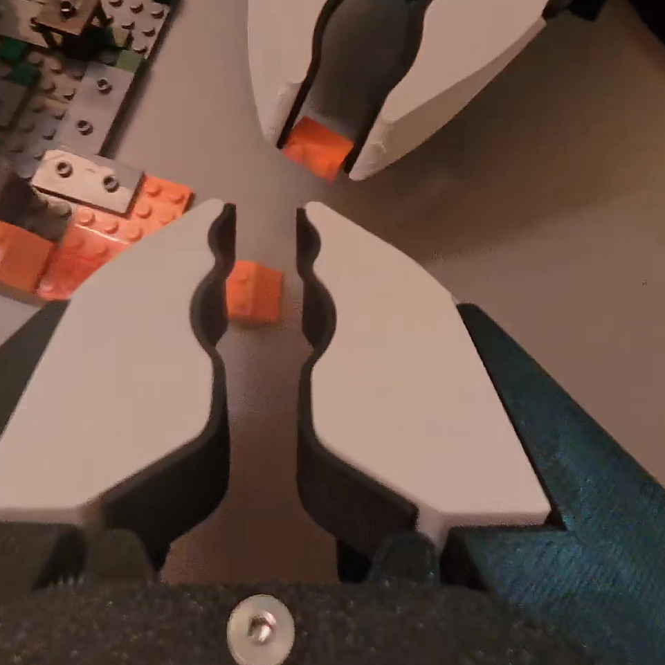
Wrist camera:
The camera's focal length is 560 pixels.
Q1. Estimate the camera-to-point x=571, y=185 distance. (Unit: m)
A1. 0.190

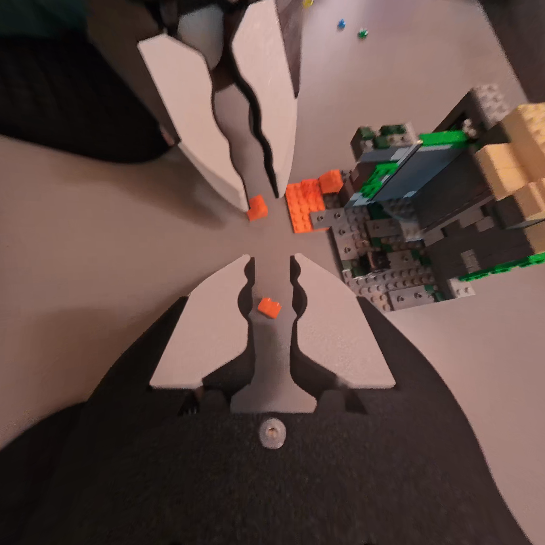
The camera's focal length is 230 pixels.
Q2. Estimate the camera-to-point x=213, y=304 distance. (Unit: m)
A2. 0.090

